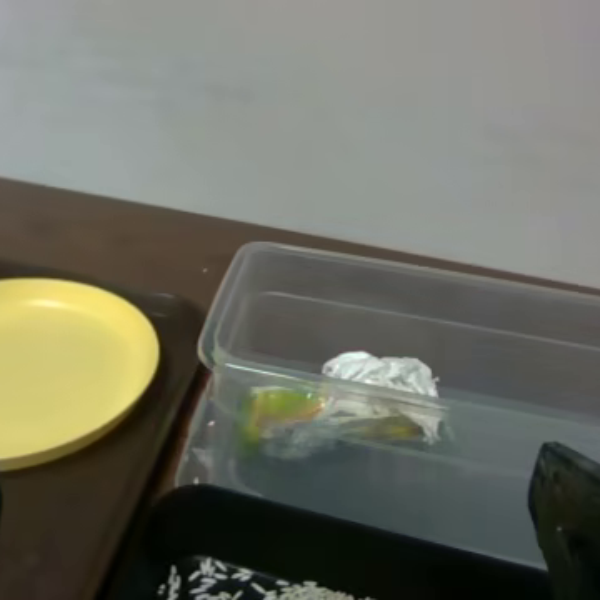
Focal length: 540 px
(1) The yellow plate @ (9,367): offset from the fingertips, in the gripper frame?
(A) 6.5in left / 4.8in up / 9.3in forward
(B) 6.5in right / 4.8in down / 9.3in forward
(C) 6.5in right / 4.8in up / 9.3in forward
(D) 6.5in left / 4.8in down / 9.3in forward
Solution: D
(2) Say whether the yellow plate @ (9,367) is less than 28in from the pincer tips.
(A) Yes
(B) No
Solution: A
